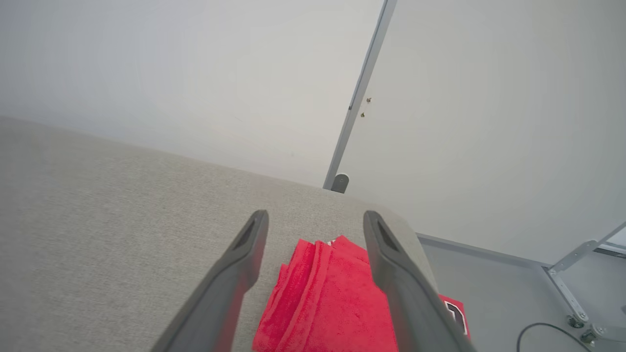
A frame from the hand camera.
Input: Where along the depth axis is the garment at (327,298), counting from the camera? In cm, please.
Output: 25.8cm
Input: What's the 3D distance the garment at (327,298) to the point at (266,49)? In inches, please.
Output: 18.6in
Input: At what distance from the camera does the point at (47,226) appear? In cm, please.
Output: 26.2cm
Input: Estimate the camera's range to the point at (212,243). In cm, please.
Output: 30.6cm
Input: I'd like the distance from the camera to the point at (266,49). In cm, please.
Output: 49.9cm
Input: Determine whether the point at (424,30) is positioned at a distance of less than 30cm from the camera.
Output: No
